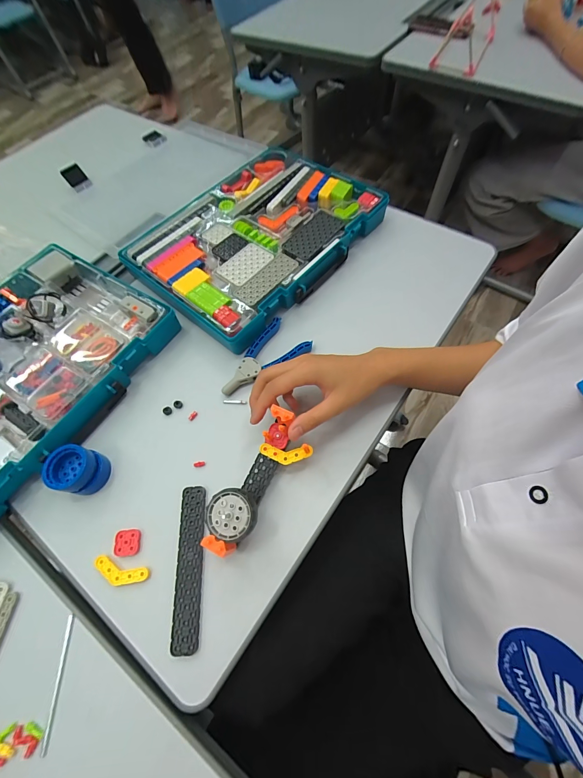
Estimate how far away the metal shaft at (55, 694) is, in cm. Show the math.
Edge pixels: (72, 614), (42, 758)
Physical span ≈ 13.5 cm
Span in the image = √((72 − 42)² + (758 − 614)²) = 147 px
Focal length ≈ 320 px
Distance = focal length × physical span ÷ span in the image = 320 × 13.5 ÷ 147 = 29.4 cm
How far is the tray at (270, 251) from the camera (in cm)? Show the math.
Edge pixels: (175, 310), (339, 173)
Physical span ≈ 34.3 cm
Span in the image = √((339 − 175)² + (310 − 173)²) = 214 px
Distance = focal length × physical span ÷ span in the image = 320 × 34.3 ÷ 214 = 51.3 cm
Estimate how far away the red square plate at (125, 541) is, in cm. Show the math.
Edge pixels: (127, 529), (127, 557)
Physical span ≈ 3.1 cm
Span in the image = 557 − 529 = 28 px
Distance = focal length × physical span ÷ span in the image = 320 × 3.1 ÷ 28 = 35.4 cm
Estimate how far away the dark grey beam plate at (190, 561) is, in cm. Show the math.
Edge pixels: (196, 486), (183, 657)
Physical span ≈ 17.6 cm
Span in the image = √((196 − 183)² + (657 − 486)²) = 171 px
Distance = focal length × physical span ÷ span in the image = 320 × 17.6 ÷ 171 = 32.9 cm
